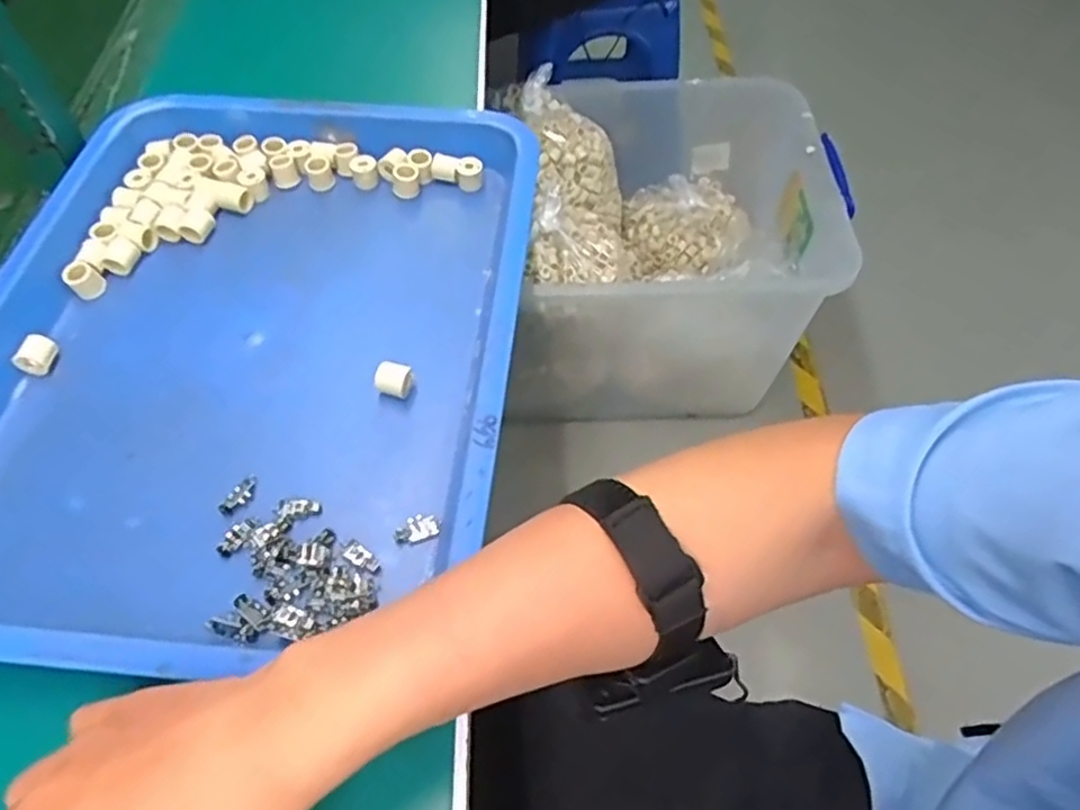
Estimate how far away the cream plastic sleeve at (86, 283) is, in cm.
50.7
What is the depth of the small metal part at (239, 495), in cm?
41.5
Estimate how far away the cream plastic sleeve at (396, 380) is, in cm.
46.4
